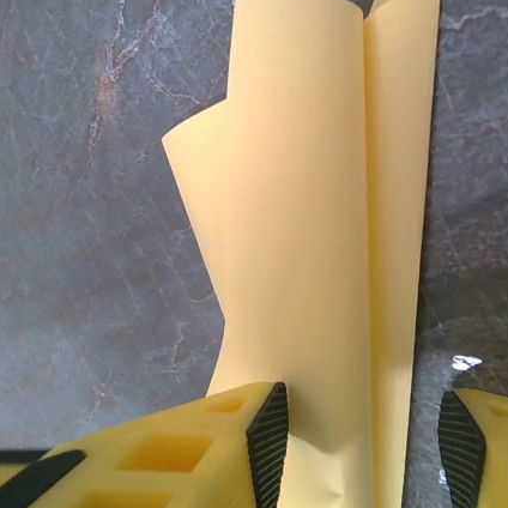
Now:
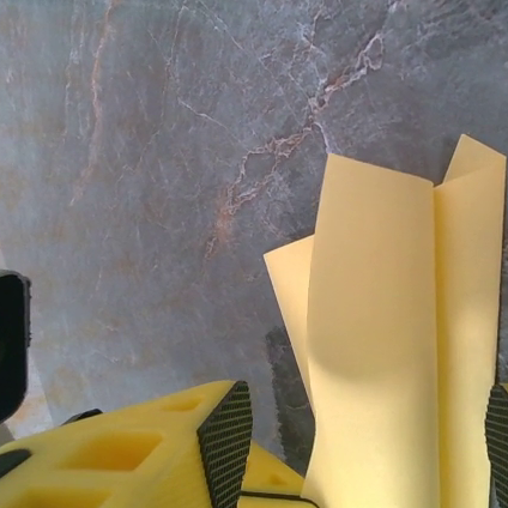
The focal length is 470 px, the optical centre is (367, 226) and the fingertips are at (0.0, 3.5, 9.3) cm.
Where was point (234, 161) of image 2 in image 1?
[110, 9]
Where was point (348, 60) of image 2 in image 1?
out of view
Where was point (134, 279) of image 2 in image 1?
[16, 192]
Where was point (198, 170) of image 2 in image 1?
[71, 33]
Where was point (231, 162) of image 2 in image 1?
[107, 12]
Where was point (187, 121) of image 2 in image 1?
out of view
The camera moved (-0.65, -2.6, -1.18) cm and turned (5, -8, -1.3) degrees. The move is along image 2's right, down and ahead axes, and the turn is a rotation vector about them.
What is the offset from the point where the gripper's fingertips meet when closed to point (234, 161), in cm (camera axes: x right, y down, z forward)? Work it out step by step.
Match in image 1: (110, 9)
Lens distortion: small
With the camera's turn undone = (110, 9) rotated by (-5, 8, 1.3) degrees = (201, 64)
Parallax in y = 64 - 161 = -97 px
Pixels from centre = 64 - 226 = -162 px
Depth = (focal length × move down - pixels from centre × move ahead) / parallax = (470 × (-2.6) - (-162) × (-1.18)) / (-97) = (-1222 - 191.16) / (-97) = -1413.16 / (-97) = 14.6 cm
Right of the camera = (x - centre x) × depth / focal length = (234 - 367) × 14.6 / 470 = -4.1 cm
Down from the camera = (y - centre y) × depth / focal length = (161 - 226) × 14.6 / 470 = -2.0 cm
Offset = (right, down, depth) - fingertips = (-4.1, -2.0, 14.6) - (0.0, 3.5, 9.3) = (-4.1, -5.5, 5.3) cm
Between the fingers? no
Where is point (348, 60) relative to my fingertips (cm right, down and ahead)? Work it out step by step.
Match in image 1: out of view, so can't triangulate
Depth by eye ≈ 10.2 cm
Right of the camera = (x - centre x) × depth / focal length = (348 - 367) × 10.2 / 470 = -0.4 cm
Down from the camera = (y - centre y) × depth / focal length = (60 - 226) × 10.2 / 470 = -3.6 cm
Offset = (right, down, depth) - fingertips = (-0.4, -3.6, 10.2) - (0.0, 3.5, 9.3) = (-0.4, -7.1, 0.9) cm
Between the fingers? no
